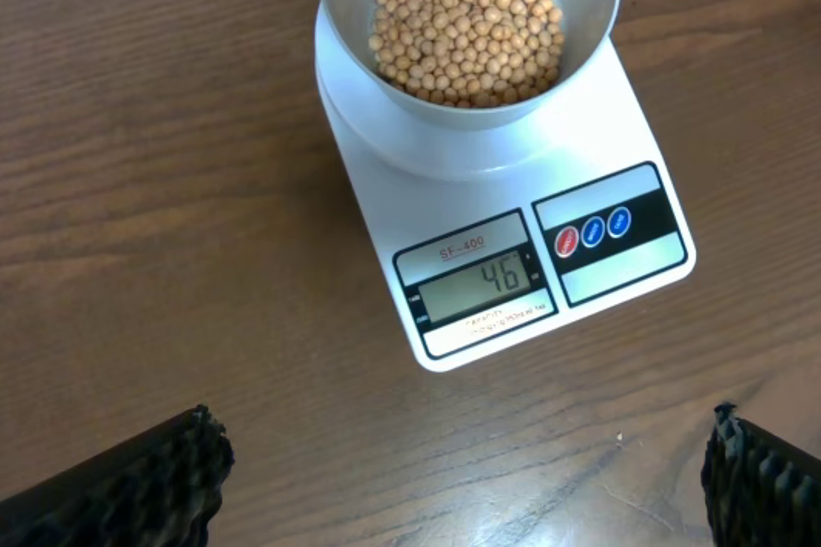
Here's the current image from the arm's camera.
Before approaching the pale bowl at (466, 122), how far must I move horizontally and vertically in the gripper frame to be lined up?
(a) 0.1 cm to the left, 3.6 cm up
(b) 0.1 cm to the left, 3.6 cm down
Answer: (a)
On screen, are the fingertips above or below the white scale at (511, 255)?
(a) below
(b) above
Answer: (a)
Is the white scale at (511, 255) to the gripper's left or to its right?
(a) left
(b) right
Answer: (b)
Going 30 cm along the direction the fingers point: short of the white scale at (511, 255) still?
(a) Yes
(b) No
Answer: (b)
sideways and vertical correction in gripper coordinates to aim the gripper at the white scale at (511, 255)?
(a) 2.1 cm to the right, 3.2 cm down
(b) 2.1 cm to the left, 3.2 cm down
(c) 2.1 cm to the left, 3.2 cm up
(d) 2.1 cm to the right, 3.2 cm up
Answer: (a)
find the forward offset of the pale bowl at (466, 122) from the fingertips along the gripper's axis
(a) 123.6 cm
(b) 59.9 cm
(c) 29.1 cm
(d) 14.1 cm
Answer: (d)
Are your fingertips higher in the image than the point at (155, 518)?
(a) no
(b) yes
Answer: (b)
